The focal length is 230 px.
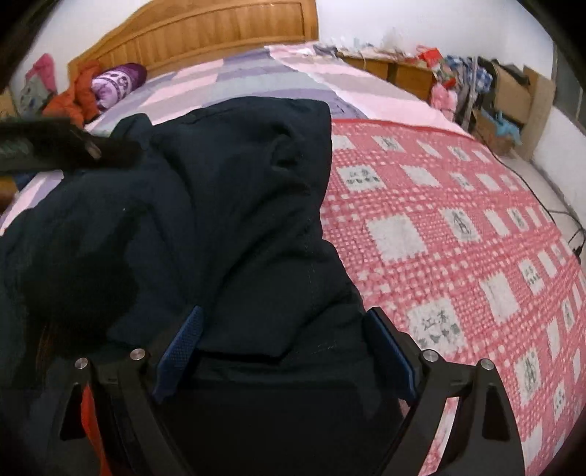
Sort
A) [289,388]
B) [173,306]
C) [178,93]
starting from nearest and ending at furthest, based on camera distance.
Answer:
[289,388] → [173,306] → [178,93]

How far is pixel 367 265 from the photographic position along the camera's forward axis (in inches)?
6.04

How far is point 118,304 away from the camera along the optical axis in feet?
0.339

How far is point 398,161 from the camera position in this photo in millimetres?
241

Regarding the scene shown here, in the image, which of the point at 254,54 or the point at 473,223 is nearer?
the point at 473,223

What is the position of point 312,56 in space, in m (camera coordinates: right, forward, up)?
(0.146, 1.009, 1.166)

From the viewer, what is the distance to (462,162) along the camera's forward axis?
0.863ft

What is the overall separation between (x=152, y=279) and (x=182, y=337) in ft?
0.173

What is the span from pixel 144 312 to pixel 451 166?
0.381 meters

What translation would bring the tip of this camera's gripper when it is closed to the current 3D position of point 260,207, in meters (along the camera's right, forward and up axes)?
(-0.018, 0.006, 0.060)

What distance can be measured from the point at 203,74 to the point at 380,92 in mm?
887

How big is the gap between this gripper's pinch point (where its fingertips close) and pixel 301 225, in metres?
0.049

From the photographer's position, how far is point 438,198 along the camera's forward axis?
19.8 centimetres

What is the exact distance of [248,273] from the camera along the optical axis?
4.73 inches

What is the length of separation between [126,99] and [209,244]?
1.426m

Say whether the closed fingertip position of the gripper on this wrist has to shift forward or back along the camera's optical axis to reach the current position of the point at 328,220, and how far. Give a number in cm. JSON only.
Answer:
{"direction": "forward", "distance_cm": 5.3}

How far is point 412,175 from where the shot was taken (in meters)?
0.223

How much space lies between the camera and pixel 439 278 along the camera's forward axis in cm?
14.1

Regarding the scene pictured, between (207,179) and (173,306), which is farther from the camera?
(207,179)

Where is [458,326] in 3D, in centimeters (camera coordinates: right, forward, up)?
(11.7, 11.6, -5.5)

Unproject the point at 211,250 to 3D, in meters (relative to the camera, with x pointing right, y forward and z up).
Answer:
(-0.044, 0.124, -0.002)

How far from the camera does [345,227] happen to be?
176 mm

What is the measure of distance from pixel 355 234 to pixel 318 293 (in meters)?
0.075

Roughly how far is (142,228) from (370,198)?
0.613ft

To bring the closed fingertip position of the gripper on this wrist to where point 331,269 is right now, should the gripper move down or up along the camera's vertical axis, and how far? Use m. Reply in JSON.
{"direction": "up", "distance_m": 0.024}

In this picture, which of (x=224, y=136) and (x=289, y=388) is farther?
(x=224, y=136)

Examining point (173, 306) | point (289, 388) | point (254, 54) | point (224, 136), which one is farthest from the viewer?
point (254, 54)
